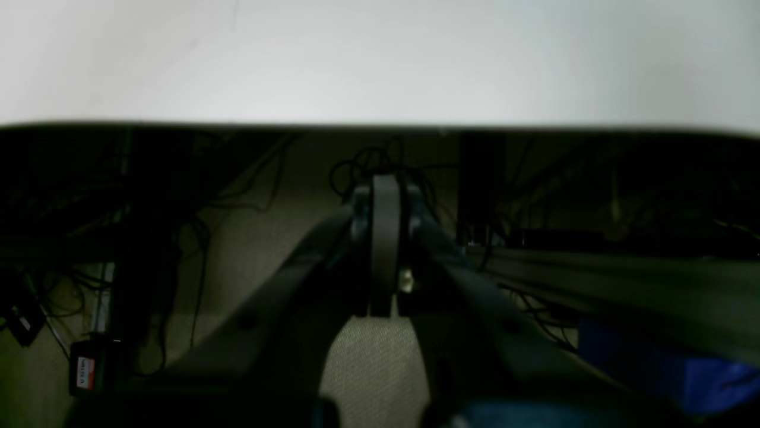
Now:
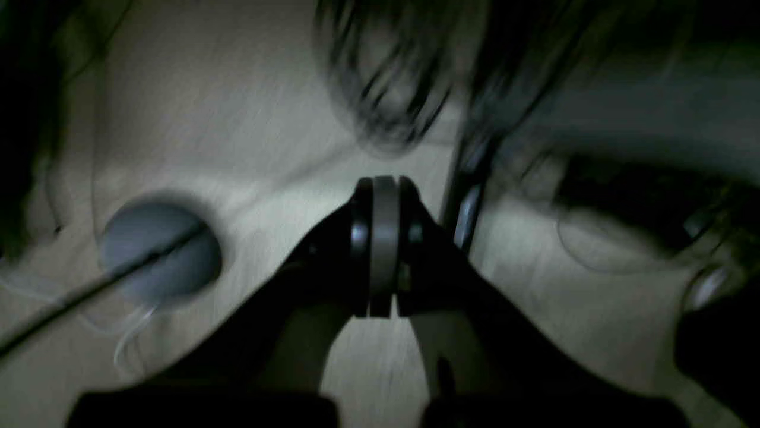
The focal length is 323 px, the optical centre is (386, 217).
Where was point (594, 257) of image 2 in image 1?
hidden
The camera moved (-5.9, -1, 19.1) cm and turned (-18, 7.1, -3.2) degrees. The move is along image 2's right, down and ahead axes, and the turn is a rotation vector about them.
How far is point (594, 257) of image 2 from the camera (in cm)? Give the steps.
Same point in image 1: hidden, so can't triangulate
Depth by eye ≈ 24.7 cm
